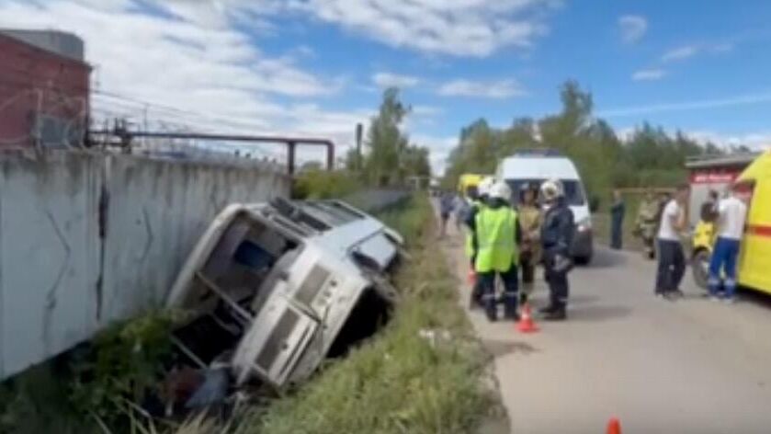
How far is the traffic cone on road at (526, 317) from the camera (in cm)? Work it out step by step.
Endpoints: (527, 302), (527, 333)
True span ~ 34.5 cm
Span in the image = 333 - 302 = 31 px
Focal length ~ 790 px
Distance from the camera = focal length * true span / span in the image = 790 * 34.5 / 31 = 879.2 cm
